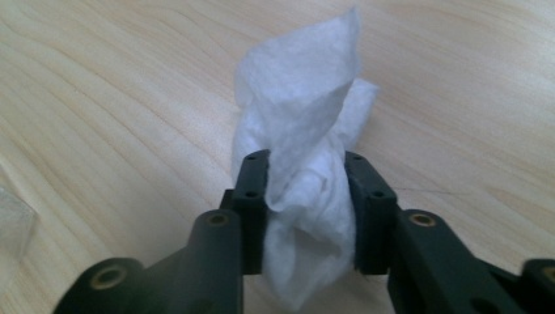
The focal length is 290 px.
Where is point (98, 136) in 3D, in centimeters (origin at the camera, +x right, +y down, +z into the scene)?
(-8.5, -1.0, 13.5)

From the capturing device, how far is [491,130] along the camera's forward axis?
118 mm

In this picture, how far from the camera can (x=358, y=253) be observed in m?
0.076

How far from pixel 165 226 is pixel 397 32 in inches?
5.57

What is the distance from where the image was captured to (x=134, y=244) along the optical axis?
11.4 cm

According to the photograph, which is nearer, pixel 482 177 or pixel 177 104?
pixel 482 177

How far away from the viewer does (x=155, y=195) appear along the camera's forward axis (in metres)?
0.121

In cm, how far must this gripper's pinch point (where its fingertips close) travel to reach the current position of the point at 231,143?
3.5

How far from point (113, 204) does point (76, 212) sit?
0.016 m

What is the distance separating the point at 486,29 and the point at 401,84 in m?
0.053

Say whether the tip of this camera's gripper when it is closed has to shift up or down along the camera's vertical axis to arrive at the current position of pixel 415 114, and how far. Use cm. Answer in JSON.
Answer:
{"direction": "up", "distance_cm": 2.5}

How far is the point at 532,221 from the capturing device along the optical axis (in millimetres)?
104

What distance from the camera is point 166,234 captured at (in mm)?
114

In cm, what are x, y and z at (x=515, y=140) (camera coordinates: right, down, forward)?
(9.7, -0.7, 11.5)

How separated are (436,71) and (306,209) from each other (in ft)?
0.334

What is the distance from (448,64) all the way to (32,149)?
20.1 centimetres

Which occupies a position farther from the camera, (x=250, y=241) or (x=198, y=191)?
(x=198, y=191)

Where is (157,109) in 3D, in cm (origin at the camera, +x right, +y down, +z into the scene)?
(-5.8, -2.3, 13.7)

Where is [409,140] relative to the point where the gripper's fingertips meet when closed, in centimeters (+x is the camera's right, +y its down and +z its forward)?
(4.7, -1.3, 0.7)

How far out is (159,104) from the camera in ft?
0.454

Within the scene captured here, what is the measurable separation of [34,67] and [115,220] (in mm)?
107

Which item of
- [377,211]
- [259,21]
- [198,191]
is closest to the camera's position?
[377,211]

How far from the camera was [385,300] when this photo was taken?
97mm

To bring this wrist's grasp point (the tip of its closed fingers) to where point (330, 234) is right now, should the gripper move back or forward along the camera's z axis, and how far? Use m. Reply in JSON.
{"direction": "back", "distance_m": 0.037}

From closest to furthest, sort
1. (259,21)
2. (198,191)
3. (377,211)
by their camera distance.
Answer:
(377,211) → (198,191) → (259,21)

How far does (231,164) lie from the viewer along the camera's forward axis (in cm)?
12.3

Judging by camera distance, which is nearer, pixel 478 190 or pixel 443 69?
pixel 478 190
